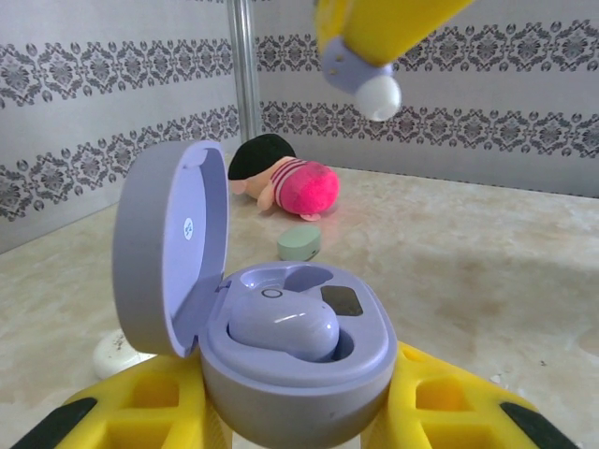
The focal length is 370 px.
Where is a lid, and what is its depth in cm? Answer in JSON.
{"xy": [188, 215], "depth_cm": 9.6}
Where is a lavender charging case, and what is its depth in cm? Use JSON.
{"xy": [284, 401], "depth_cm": 6.0}
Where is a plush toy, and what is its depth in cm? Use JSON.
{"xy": [267, 172], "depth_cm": 53.3}
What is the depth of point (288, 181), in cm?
50.2
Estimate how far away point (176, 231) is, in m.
0.09
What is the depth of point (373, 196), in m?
0.58
